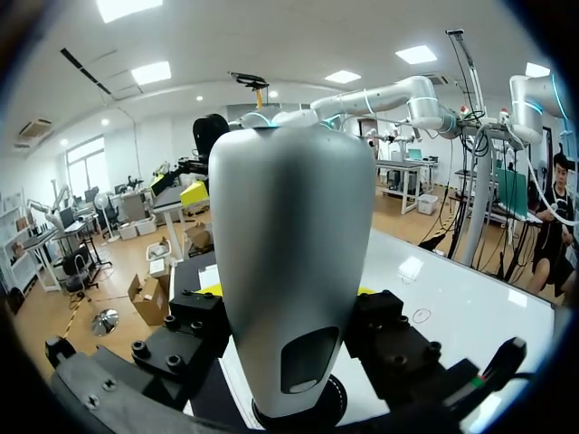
Operator: Less than 0.03 metres between the lens and the probe at (290, 218)? Yes or no?
Robot: no
Operator: In this picture, how far from the camera is the spot at (428, 101)? Answer in a sentence.
Robot: The depth at the spot at (428, 101) is 0.41 metres.
Operator: From where this photo was taken, how far away is the spot at (139, 252)? Answer in a sentence.
Robot: The spot at (139, 252) is at a depth of 2.12 metres.
Operator: Tell me whether the spot at (132, 244) is closer to the camera than the spot at (305, 91). Yes or no?
Robot: yes
Operator: Checking: how far is the spot at (341, 232) from my camera right now? Answer in a sentence.
Robot: The spot at (341, 232) sits 0.06 metres from the camera.
Operator: quick q: the spot at (351, 251) farther from cam than the spot at (238, 61)? Yes or no?
Robot: no
